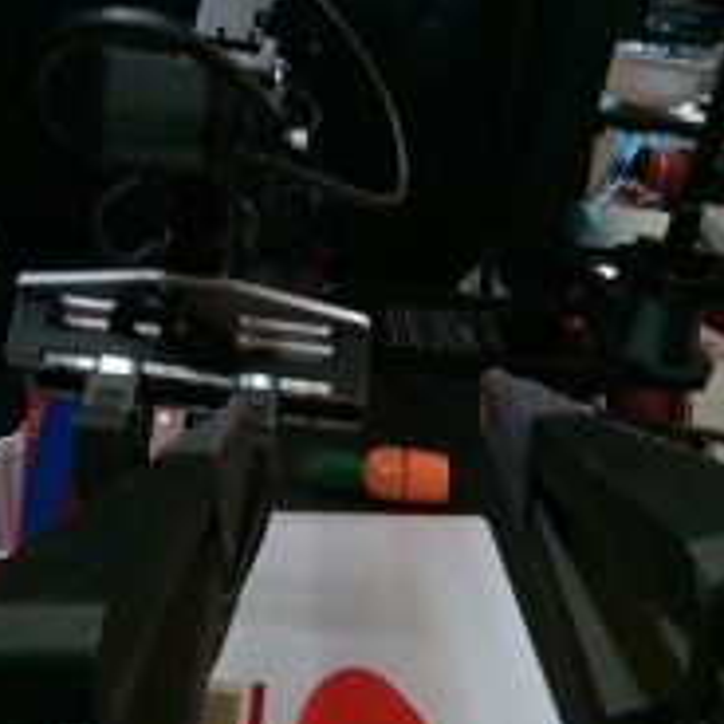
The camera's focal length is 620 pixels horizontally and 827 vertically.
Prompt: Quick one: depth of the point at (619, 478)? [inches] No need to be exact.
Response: 4 in

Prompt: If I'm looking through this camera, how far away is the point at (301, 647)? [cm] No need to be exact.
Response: 41 cm

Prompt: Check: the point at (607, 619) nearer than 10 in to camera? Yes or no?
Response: Yes

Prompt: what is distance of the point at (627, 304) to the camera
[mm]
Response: 728 mm

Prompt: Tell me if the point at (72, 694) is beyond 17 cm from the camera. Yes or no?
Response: No

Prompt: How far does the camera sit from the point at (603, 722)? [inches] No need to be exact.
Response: 4 in

